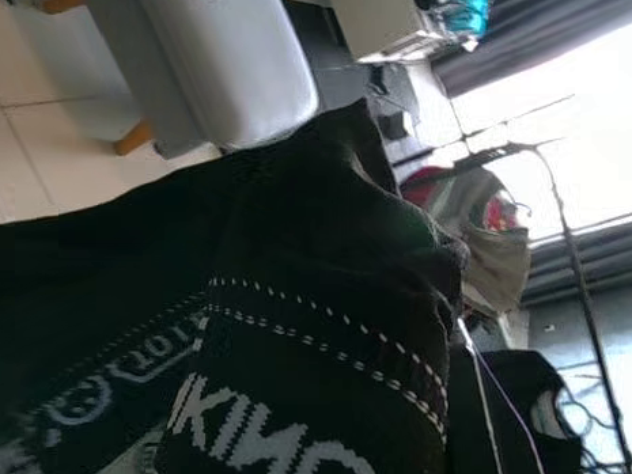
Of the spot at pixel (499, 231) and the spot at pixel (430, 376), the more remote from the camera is the spot at pixel (499, 231).
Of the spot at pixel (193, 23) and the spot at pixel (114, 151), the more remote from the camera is the spot at pixel (114, 151).
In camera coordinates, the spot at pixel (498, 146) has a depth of 1.028 m.
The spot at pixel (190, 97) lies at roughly 1.051 m from the camera.
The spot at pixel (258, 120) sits 1.123 m from the camera.
